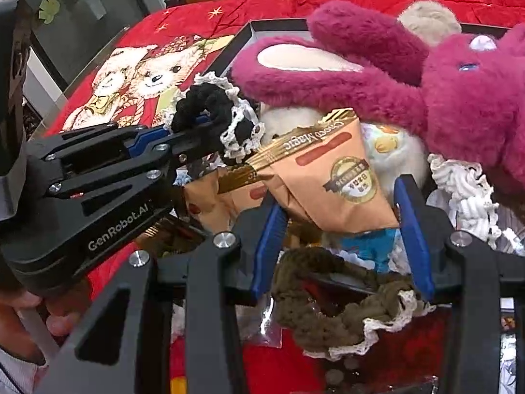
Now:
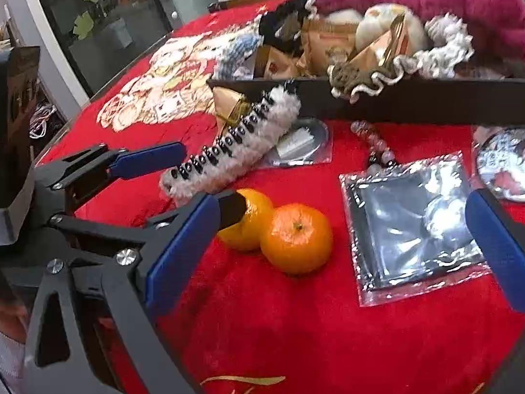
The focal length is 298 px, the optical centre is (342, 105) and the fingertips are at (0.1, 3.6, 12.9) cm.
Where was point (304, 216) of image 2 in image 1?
out of view
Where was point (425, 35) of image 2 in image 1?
[427, 171]
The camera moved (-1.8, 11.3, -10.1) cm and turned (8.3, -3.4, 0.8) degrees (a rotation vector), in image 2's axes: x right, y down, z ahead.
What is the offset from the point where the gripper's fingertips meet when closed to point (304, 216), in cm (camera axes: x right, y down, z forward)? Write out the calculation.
Same point in image 1: out of view, so can't triangulate
Estimated depth ~ 14.2 cm
Right of the camera ~ -2.0 cm
Down from the camera ~ 5.6 cm
Offset = (right, down, depth) - fingertips = (-2.0, 5.6, 14.2) - (0.1, 3.6, 12.9) = (-2.1, 2.0, 1.3) cm
Would closing now pinch that exact spot? no
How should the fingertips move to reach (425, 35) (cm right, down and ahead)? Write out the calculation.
Same point in image 1: (427, 171)
Lens distortion: small
Without the rotation = (427, 171) rotated by (-8.3, 3.4, -0.8) degrees = (452, 219)
Parallax in y = 219 - 35 = 184 px
Pixels from centre = 219 - 105 = 114 px
Depth = (focal length * move down - pixels from centre * move ahead) / parallax = (298 * 11.3 - 114 * (-10.1)) / 184 = (3367.4 - (-1151.4)) / 184 = 4518.8 / 184 = 24.6 cm
Right of the camera ~ 7.2 cm
Down from the camera ~ -6.1 cm
Offset = (right, down, depth) - fingertips = (7.2, -6.1, 24.6) - (0.1, 3.6, 12.9) = (7.1, -9.7, 11.7) cm
Would closing now pinch that exact spot? no
